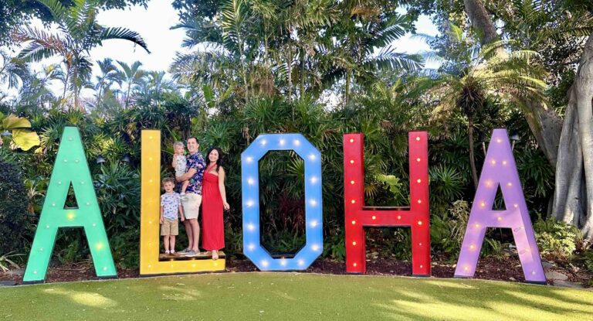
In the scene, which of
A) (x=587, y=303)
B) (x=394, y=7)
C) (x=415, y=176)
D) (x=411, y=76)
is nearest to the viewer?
(x=587, y=303)

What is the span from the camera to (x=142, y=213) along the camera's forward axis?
6.16 meters

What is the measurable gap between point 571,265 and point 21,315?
6.97 m

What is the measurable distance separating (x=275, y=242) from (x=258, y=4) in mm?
4208

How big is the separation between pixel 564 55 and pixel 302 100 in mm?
5883

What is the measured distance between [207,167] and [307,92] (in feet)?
15.1

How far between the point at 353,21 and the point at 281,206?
4820mm

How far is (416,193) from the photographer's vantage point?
609cm

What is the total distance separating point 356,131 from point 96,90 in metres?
20.0

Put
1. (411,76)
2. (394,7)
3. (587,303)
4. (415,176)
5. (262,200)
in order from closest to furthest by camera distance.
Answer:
(587,303), (415,176), (262,200), (411,76), (394,7)

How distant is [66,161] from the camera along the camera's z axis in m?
6.01

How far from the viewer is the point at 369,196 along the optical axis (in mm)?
8117

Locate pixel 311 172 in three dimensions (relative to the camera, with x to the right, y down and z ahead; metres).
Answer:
(0.21, 0.17, 6.36)

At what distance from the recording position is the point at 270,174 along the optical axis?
763 centimetres

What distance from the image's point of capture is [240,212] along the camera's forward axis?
8133 millimetres

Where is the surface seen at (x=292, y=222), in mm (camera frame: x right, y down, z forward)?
(-74, 1075, 8039)

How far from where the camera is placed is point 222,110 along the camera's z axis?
9.21 meters

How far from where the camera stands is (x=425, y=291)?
5391 mm

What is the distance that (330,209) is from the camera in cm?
785

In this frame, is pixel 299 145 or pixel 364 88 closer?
pixel 299 145

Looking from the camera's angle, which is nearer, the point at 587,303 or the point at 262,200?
the point at 587,303

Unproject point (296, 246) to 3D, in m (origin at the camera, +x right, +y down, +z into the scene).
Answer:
(-0.01, 1.42, 7.66)

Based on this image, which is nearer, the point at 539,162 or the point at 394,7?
the point at 539,162
